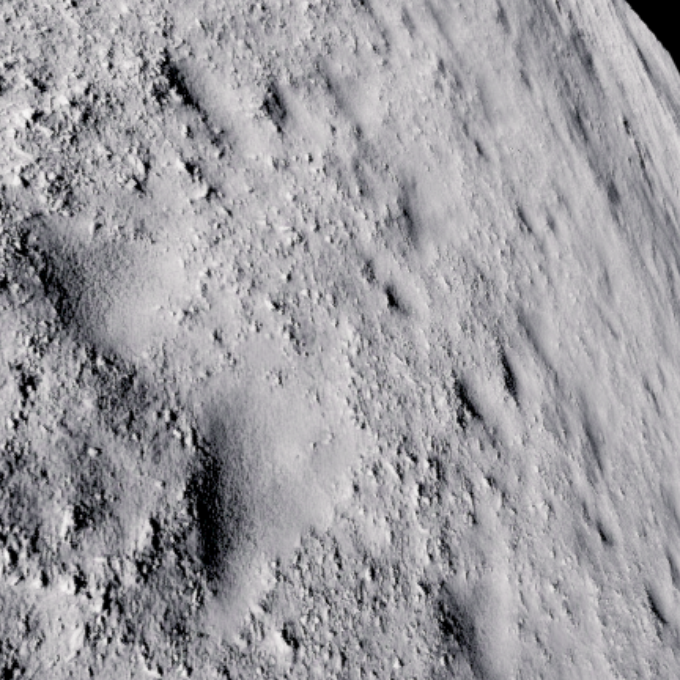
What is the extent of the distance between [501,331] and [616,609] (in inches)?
139

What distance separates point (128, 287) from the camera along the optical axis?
346 centimetres

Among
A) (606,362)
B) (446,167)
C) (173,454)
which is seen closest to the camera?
(173,454)

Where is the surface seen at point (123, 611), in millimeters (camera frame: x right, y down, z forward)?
(-1140, 1434, 2748)

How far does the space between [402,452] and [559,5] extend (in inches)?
701

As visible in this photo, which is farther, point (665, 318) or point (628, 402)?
point (665, 318)

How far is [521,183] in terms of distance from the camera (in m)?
8.63

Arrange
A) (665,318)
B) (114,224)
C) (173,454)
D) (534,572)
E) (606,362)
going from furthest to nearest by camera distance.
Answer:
(665,318), (606,362), (534,572), (114,224), (173,454)

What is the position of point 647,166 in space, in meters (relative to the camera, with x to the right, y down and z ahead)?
(10.46, -5.92, 16.56)

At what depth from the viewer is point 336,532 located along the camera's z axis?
3.80m

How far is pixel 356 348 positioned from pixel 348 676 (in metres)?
2.49

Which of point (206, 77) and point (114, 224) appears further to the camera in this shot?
point (206, 77)

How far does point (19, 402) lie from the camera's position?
9.22 ft

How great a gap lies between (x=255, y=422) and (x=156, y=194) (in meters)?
1.88

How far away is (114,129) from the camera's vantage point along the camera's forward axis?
12.5 ft

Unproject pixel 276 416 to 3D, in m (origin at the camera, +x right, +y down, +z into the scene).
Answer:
(-0.47, 0.57, 3.83)

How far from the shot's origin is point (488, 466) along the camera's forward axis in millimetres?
5263

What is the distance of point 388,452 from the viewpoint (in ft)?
14.5

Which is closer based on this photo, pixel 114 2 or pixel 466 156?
pixel 114 2

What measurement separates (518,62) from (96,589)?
12152mm

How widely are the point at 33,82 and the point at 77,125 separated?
370mm

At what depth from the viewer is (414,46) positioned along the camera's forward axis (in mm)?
7678

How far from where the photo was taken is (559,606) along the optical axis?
5174 millimetres
